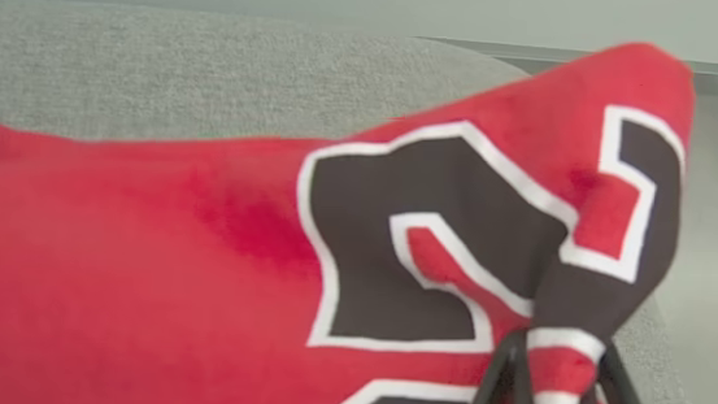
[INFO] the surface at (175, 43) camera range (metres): 0.305
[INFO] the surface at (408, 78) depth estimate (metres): 0.327
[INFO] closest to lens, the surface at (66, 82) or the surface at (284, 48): surface at (66, 82)
